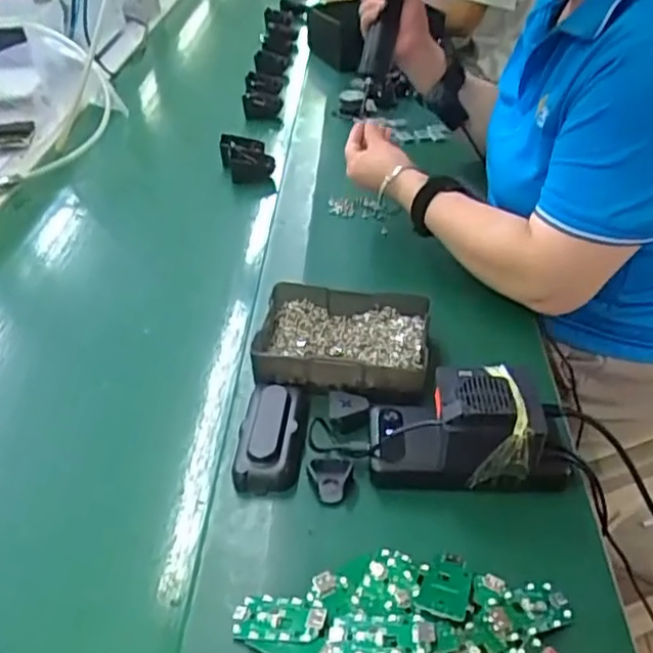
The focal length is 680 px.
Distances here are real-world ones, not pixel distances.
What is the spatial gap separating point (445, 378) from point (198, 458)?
0.221m

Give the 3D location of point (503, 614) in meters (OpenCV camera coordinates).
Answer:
(0.115, 0.188, 0.442)

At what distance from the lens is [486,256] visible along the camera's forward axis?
2.342 ft

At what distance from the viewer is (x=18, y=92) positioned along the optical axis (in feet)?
4.115

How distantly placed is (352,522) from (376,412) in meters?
0.098

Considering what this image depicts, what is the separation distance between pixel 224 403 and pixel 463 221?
0.312m

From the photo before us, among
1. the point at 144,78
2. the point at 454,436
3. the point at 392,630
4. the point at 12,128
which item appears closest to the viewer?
the point at 392,630

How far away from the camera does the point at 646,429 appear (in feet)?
2.901

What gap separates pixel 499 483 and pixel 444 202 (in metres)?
0.318

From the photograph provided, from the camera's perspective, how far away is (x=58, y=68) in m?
1.248

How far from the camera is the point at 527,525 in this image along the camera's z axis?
518 mm

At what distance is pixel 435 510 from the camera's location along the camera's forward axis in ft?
1.743

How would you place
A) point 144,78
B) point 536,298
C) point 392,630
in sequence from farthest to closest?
point 144,78 → point 536,298 → point 392,630

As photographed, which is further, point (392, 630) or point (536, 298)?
point (536, 298)

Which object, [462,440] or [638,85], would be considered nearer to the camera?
[462,440]

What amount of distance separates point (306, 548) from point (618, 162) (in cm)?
44.1

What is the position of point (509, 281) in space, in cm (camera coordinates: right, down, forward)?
(19.2, -4.7, 71.1)

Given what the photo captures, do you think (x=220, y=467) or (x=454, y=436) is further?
(x=220, y=467)

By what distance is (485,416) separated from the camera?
49.3cm

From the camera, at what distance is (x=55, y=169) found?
1059 mm

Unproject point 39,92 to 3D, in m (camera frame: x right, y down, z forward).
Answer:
(-0.528, -0.430, 1.246)

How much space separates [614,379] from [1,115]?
44.29 inches

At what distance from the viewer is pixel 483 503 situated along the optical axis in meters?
0.535
